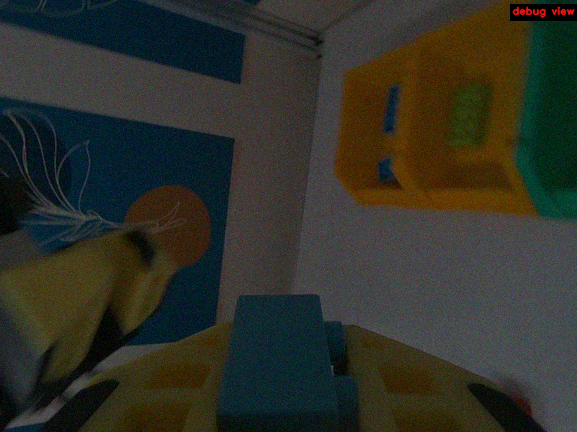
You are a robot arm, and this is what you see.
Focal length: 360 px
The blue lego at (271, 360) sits 6 centimetres from the camera.
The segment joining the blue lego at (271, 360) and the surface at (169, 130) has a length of 65 centimetres.
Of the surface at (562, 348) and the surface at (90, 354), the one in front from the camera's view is the surface at (90, 354).
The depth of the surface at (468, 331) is 37 centimetres.
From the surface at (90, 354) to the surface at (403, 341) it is 37 centimetres.
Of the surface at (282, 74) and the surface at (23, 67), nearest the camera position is the surface at (23, 67).
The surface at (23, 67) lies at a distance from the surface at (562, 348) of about 77 centimetres.
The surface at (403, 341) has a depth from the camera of 45 centimetres.
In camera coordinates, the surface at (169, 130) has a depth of 65 centimetres.
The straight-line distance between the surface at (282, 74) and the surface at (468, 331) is 60 centimetres.
